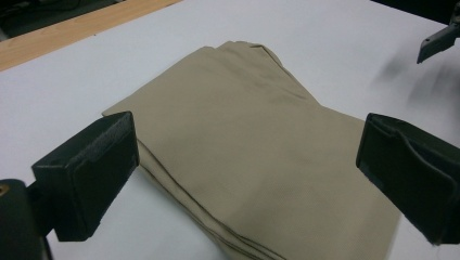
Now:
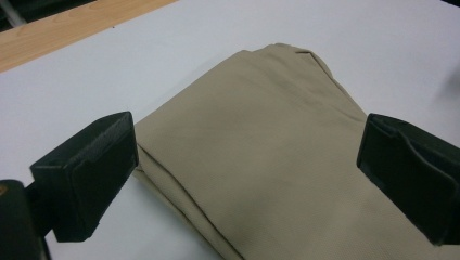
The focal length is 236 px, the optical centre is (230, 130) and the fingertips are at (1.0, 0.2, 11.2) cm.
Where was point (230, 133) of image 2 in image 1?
[191, 110]
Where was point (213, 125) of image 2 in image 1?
[177, 104]
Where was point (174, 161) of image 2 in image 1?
[144, 131]
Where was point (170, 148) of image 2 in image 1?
[141, 122]
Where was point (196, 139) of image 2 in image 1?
[163, 115]
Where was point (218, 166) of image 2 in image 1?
[181, 135]
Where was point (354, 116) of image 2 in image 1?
[299, 94]
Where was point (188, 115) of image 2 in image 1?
[156, 96]
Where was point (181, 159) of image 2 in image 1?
[150, 130]
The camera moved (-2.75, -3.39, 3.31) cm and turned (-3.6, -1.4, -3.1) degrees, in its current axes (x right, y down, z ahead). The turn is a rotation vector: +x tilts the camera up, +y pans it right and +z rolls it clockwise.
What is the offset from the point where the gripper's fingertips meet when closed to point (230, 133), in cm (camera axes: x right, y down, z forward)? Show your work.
Match in image 1: (191, 110)
Lens distortion: small
With the camera's turn undone = (191, 110) rotated by (3.6, 1.4, 3.1) degrees = (198, 93)
Disparity in y = 93 − 133 = -40 px
Pixels from centre = 93 − 130 = -37 px
Depth = (focal length × move down − pixels from centre × move ahead) ÷ disparity = (236 × (-3.39) − (-37) × 3.31) ÷ (-40) = (-800.04 − (-122.47)) ÷ (-40) = -677.57 ÷ (-40) = 16.9 cm
Right of the camera = (x − centre x) × depth ÷ focal length = (230 − 230) × 16.9 ÷ 236 = 0.0 cm
Down from the camera = (y − centre y) × depth ÷ focal length = (133 − 130) × 16.9 ÷ 236 = 0.2 cm
Offset = (right, down, depth) − fingertips = (0.0, 0.2, 16.9) − (1.0, 0.2, 11.2) = (-1.0, 0.0, 5.7) cm
Between the fingers? no
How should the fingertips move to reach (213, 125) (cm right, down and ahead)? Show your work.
Match in image 1: (177, 104)
Lens distortion: small
With the camera's turn undone = (177, 104) rotated by (3.6, 1.4, 3.1) degrees = (184, 86)
Disparity in y = 86 − 125 = -39 px
Pixels from centre = 86 − 130 = -44 px
Depth = (focal length × move down − pixels from centre × move ahead) ÷ disparity = (236 × (-3.39) − (-44) × 3.31) ÷ (-39) = (-800.04 − (-145.64)) ÷ (-39) = -654.4 ÷ (-39) = 16.8 cm
Right of the camera = (x − centre x) × depth ÷ focal length = (213 − 230) × 16.8 ÷ 236 = -1.2 cm
Down from the camera = (y − centre y) × depth ÷ focal length = (125 − 130) × 16.8 ÷ 236 = -0.4 cm
Offset = (right, down, depth) − fingertips = (-1.2, -0.4, 16.8) − (1.0, 0.2, 11.2) = (-2.2, -0.6, 5.6) cm
Between the fingers? no
